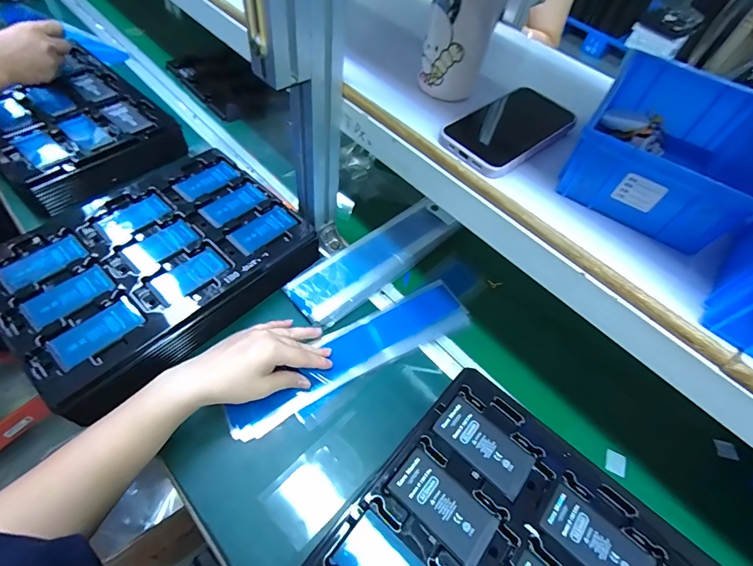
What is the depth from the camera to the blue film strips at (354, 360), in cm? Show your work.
Opposite edges: (227, 424), (456, 298)
Real span across the line of sight ~ 32.5 cm
Span in pixels = sqrt((456 - 227)**2 + (424 - 298)**2) = 261 px
Focal length ~ 390 px
Depth = focal length * real span / span in pixels = 390 * 32.5 / 261 = 48.6 cm
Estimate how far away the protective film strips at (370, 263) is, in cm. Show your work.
Opposite edges: (300, 311), (442, 209)
Real span across the line of sight ~ 24.8 cm
Span in pixels = sqrt((442 - 300)**2 + (311 - 209)**2) = 175 px
Depth = focal length * real span / span in pixels = 390 * 24.8 / 175 = 55.3 cm
